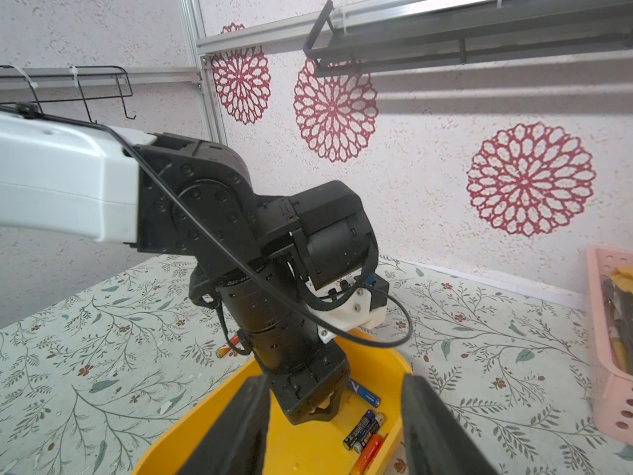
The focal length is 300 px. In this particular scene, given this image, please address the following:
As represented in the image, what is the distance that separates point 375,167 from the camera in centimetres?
60.3

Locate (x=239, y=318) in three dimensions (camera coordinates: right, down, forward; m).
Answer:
(-0.056, 0.055, 0.226)

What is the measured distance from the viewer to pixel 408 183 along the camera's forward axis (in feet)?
1.881

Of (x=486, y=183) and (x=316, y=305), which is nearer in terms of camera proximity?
(x=316, y=305)

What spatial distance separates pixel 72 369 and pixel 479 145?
69.4 centimetres

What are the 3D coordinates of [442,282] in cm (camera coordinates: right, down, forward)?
(22.8, 7.4, 52.7)

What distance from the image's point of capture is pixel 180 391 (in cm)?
40.1

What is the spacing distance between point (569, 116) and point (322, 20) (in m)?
0.400

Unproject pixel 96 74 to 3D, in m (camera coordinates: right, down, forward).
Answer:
(-0.442, -0.308, 0.616)

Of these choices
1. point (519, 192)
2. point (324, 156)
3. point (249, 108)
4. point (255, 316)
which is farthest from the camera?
point (249, 108)

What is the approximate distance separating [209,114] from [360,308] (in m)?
0.738

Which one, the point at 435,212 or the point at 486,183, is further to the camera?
the point at 435,212

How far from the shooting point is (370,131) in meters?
0.580

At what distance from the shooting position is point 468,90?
0.453m

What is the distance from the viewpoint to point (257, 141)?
77.6 centimetres

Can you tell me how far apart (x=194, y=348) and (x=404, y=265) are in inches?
15.38

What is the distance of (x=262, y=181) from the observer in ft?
2.702

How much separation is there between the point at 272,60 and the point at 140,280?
521 mm

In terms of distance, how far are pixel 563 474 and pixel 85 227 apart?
422mm

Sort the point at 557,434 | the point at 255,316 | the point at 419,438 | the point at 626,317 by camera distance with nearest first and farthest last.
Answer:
the point at 419,438
the point at 255,316
the point at 557,434
the point at 626,317

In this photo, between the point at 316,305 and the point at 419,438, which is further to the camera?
the point at 316,305

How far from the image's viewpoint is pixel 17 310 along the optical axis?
62.3 cm

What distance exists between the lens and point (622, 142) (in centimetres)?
36.9
